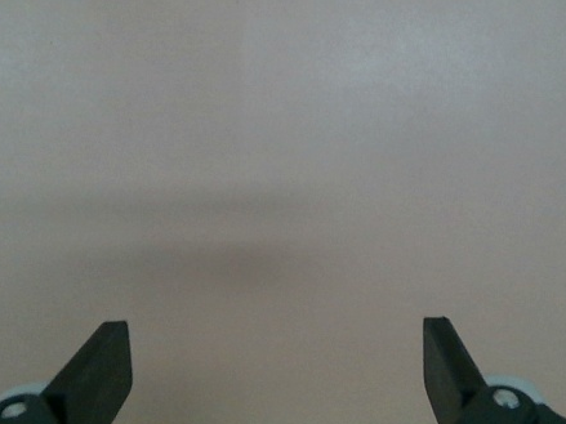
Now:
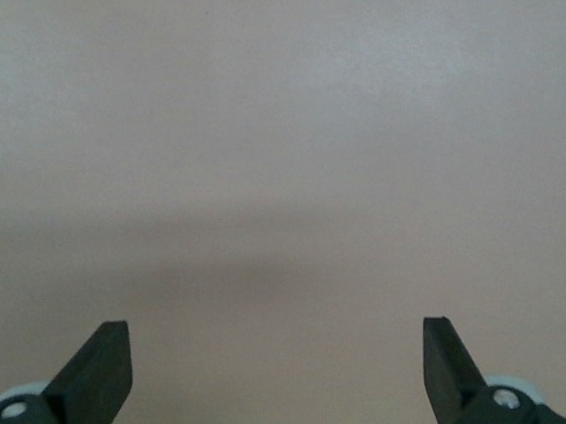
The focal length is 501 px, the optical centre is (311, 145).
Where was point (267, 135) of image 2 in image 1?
[295, 135]
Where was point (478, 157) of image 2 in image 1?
[516, 168]
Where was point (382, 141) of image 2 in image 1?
[416, 146]
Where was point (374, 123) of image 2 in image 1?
[408, 126]
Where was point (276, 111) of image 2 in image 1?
[306, 109]
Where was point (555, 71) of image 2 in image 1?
out of view
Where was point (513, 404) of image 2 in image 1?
on the gripper
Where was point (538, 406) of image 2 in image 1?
on the gripper
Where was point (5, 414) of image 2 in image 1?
on the gripper
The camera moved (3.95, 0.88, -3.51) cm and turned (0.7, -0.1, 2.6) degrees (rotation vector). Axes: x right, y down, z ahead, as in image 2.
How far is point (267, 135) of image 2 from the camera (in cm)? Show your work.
Same point in image 1: (295, 135)
Lens distortion: small
Corrected for the turn = (295, 135) rotated by (-0.7, 0.1, -2.6) degrees = (296, 142)
Disparity in x = 296 − 267 = 29 px
Pixels from centre = 296 − 311 = -15 px
Depth = (focal length × move right − pixels from centre × move ahead) / disparity = (501 × 3.95 − (-15) × (-3.51)) / 29 = (1978.95 − 52.65) / 29 = 1926.3 / 29 = 66.4 cm
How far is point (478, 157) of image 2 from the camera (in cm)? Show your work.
Same point in image 1: (516, 168)
Lens distortion: small
Corrected for the turn = (516, 168) rotated by (-0.7, 0.1, -2.6) degrees = (518, 165)
Disparity in x = 518 − 478 = 40 px
Pixels from centre = 518 − 311 = 207 px
Depth = (focal length × move right − pixels from centre × move ahead) / disparity = (501 × 3.95 − 207 × (-3.51)) / 40 = (1978.95 − (-726.57)) / 40 = 2705.52 / 40 = 67.6 cm
